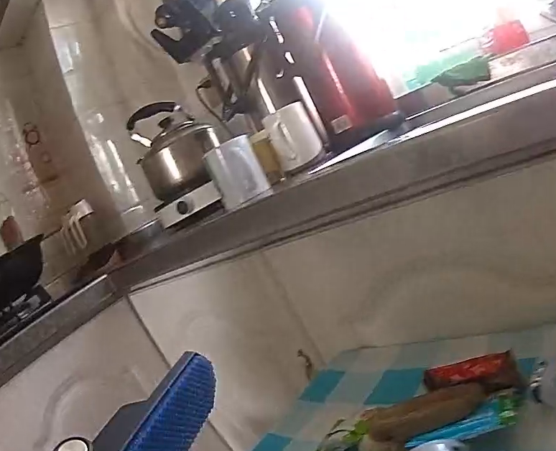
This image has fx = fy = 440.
Prompt: What's the range from the camera to pixel (187, 95)? Report lengths in millimetres. Just the number.
Response: 1258

Prompt: How far apart, point to point, are the red packet near (468, 370) and pixel (320, 227)? Report lengths in millimetres. Just the number.
Response: 237

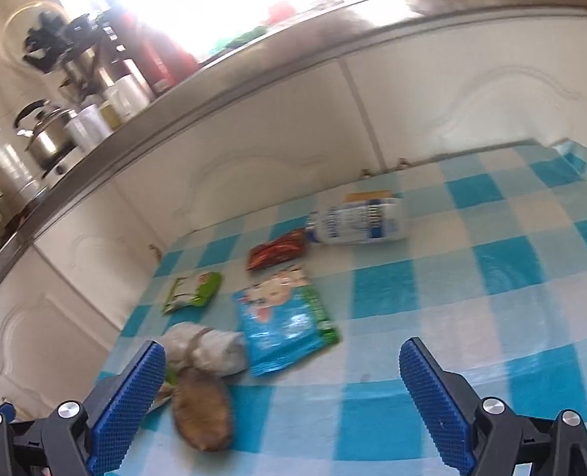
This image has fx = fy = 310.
Prompt: What's the range from the camera to the brown peel near (203, 414)? Report lengths in millimetres. Just the number.
Response: 197

Prompt: How far apart, point to point, are the brown peel near (203, 414) and pixel (242, 444)? Report lengths in millimetres. Just the number.
Response: 37

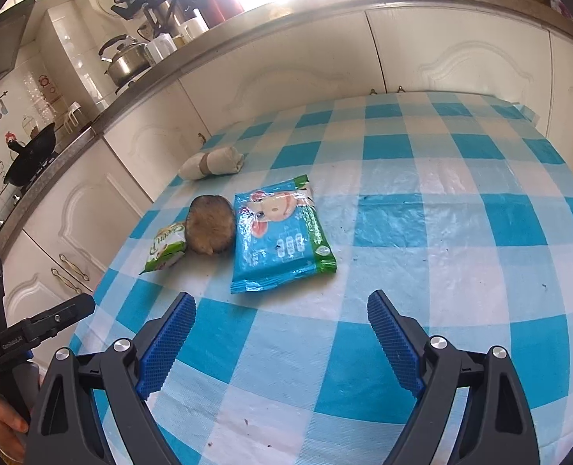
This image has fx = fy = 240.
Prompt: What's the range from the camera to pixel (460, 260)? Report lengths in millimetres. Just the number.
Response: 128

Prompt: How far apart, point to point, are pixel (137, 296) and the green wrapper near (165, 251)? Report lengths in millimetres. Just the number.
Response: 70

